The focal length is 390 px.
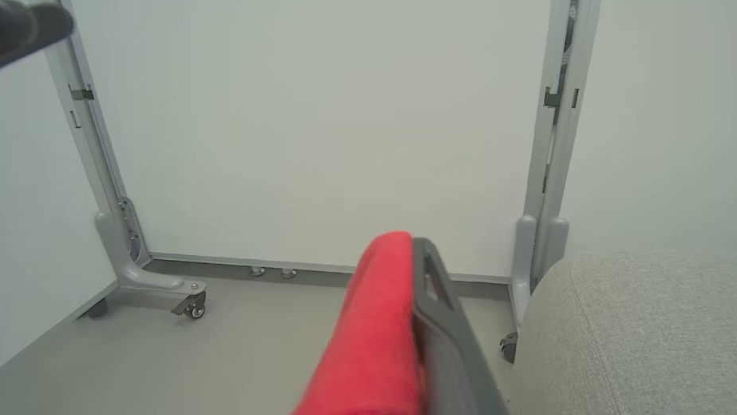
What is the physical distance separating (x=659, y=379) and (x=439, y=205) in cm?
58.4

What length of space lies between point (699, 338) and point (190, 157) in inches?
37.71

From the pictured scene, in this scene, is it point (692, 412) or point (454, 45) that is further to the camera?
point (454, 45)

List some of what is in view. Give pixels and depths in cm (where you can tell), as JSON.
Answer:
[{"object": "white partition panel", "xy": [315, 89], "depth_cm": 80.9}, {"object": "red garment", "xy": [362, 361]}]

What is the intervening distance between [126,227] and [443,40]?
87.5cm

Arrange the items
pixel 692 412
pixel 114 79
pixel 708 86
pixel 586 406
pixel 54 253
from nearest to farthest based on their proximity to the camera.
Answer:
1. pixel 692 412
2. pixel 586 406
3. pixel 708 86
4. pixel 54 253
5. pixel 114 79

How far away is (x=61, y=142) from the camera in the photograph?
796mm

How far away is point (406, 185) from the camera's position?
84.9 cm

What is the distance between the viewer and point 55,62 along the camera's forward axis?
0.777m

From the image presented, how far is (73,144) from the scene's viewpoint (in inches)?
32.32

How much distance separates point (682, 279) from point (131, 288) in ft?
3.442

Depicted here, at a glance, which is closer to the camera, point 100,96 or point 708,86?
point 708,86

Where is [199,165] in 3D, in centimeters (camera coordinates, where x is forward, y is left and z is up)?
(93.4, 39.1, 9.5)

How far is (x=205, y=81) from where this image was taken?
2.781 ft

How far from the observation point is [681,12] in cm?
61.6

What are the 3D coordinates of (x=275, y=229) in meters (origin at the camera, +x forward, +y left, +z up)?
(0.961, 0.222, -0.054)

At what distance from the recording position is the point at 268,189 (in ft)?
3.030

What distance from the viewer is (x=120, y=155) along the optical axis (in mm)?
963
